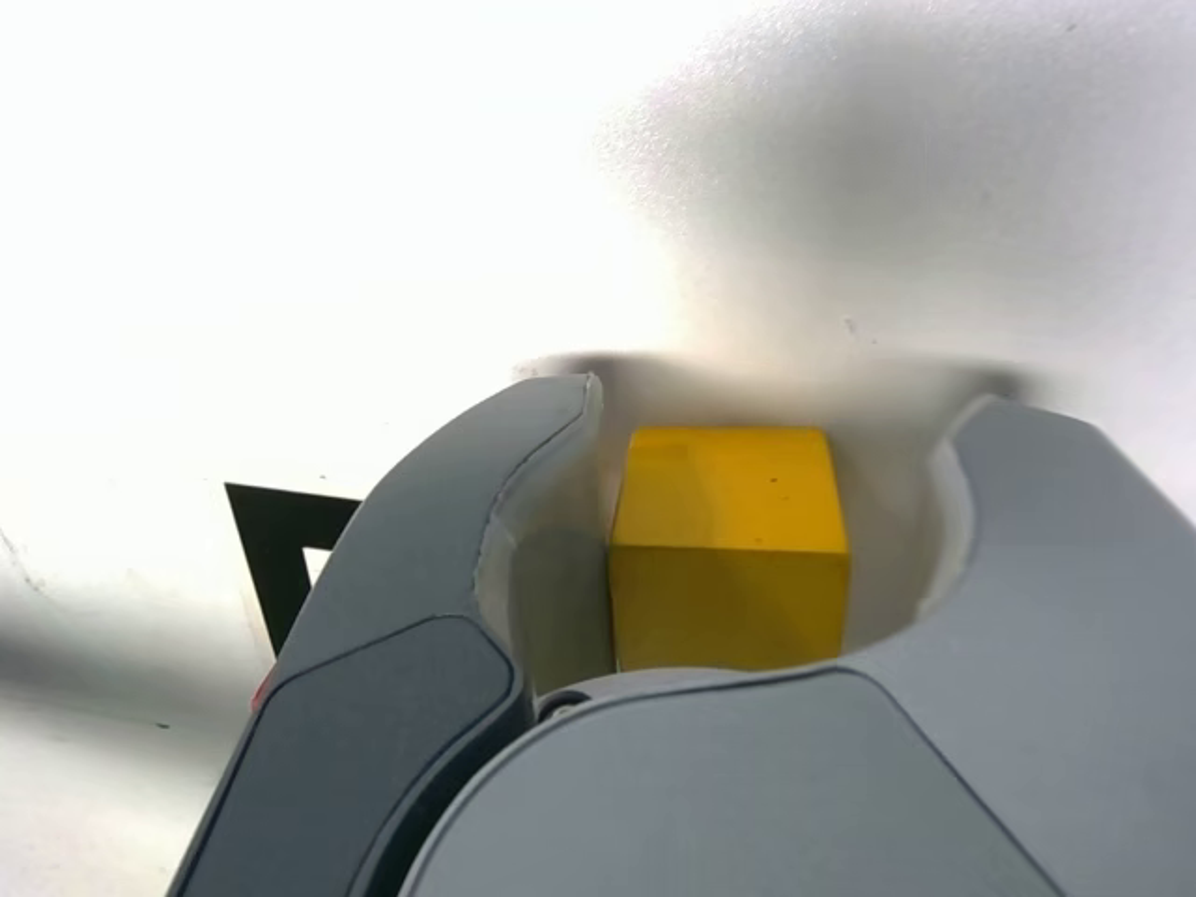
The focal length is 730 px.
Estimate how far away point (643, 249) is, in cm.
13.6
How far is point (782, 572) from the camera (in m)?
0.118
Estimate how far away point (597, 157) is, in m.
0.128
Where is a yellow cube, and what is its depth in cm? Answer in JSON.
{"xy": [731, 552], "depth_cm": 11.8}
